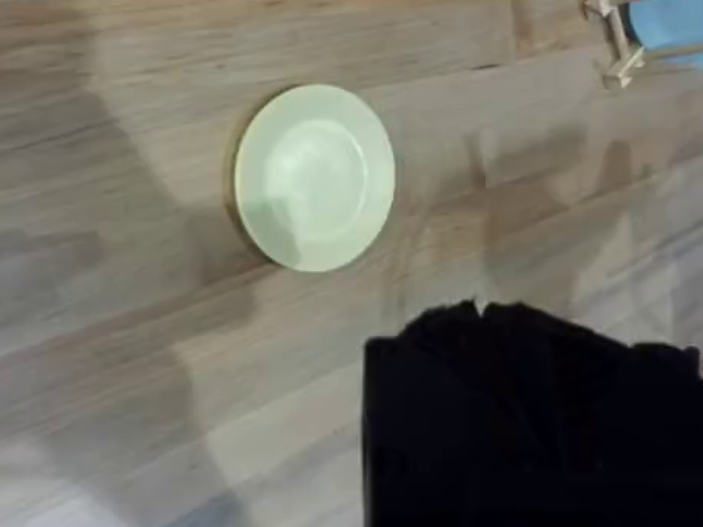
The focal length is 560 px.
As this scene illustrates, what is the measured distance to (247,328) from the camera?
349mm

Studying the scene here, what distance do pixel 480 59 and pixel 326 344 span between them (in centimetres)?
23.7

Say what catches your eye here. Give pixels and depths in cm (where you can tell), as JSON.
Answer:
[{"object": "pale cream-yellow plate", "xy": [315, 177], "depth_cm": 35.2}, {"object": "black mass", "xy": [526, 422]}]

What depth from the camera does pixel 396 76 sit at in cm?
37.8

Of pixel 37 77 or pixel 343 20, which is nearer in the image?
pixel 37 77

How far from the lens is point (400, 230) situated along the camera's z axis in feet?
1.326

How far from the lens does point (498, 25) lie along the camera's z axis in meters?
0.421

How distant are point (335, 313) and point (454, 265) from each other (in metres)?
0.113

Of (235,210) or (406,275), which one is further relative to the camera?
(406,275)

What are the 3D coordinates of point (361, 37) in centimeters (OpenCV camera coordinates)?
(0.6, -14.2, 35.7)

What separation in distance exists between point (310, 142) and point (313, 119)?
0.014 m

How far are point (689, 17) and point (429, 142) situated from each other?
10.13 inches

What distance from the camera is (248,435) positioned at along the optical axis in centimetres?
36.3

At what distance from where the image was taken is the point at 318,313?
37.7 centimetres

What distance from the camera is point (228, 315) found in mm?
339

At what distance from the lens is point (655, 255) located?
0.618 m

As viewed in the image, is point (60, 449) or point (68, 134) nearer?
point (68, 134)

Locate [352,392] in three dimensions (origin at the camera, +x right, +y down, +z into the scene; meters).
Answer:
(0.001, 0.094, 0.406)
